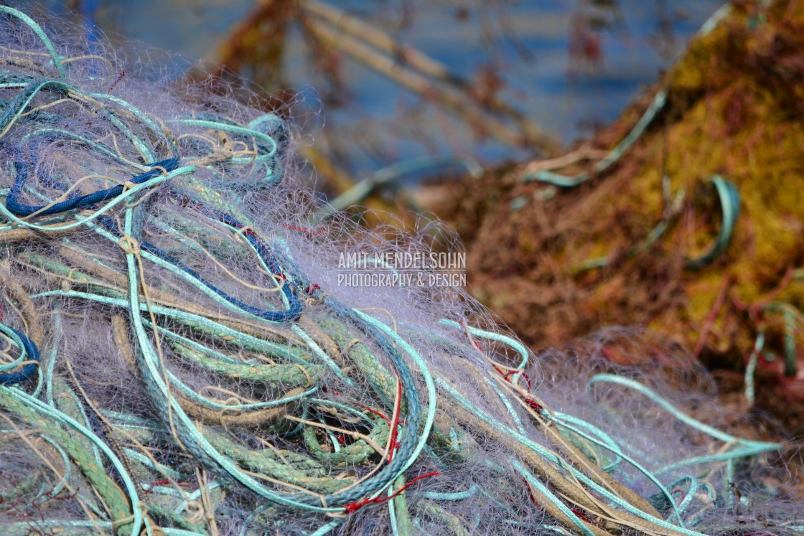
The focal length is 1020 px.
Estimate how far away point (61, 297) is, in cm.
82.6
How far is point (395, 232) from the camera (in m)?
1.016
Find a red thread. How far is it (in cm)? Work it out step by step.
Position in the image: (383, 499)
Endpoints: (346, 511), (437, 473)
Span in the image = √((437 − 346)² + (511 − 473)²) = 99 px
Physical span ≈ 7.5 cm
Distance = focal length × physical span ÷ span in the image = 1020 × 7.5 ÷ 99 = 77.3 cm
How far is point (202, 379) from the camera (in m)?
0.811
